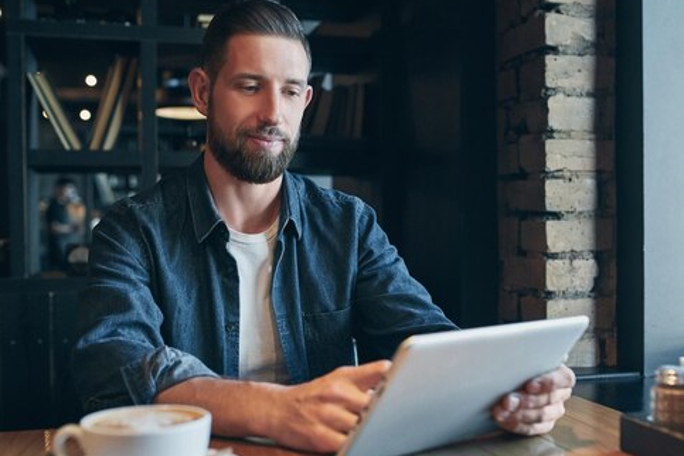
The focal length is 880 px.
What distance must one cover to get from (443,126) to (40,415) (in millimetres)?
1542

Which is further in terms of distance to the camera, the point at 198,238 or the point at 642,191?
the point at 642,191

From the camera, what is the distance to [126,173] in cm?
309

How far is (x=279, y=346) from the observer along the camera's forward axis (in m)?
1.63

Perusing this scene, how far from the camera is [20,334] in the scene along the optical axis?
9.01 ft

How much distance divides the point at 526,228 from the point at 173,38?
4.32 ft

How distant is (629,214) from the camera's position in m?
2.15

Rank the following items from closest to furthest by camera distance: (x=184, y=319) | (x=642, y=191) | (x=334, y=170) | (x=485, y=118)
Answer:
(x=184, y=319) → (x=642, y=191) → (x=485, y=118) → (x=334, y=170)

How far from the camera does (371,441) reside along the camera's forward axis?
97 cm

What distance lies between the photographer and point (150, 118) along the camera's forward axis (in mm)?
2868

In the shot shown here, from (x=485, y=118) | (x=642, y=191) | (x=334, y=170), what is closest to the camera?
(x=642, y=191)

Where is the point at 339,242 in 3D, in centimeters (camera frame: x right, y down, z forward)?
(-1, 3, 173)

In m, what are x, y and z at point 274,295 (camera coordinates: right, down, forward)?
(-0.13, 0.13, 1.64)

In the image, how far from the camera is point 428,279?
2774 millimetres

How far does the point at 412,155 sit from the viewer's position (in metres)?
2.91

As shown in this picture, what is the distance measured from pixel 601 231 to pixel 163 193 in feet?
3.72

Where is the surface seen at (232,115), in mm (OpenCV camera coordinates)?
(-204, -211, 1667)

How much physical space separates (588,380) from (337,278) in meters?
0.74

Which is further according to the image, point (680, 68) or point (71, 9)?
point (71, 9)

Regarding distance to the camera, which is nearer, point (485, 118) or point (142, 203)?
point (142, 203)

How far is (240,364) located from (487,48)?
132 cm

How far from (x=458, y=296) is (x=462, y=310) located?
0.05 metres

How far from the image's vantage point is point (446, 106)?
2.60 meters
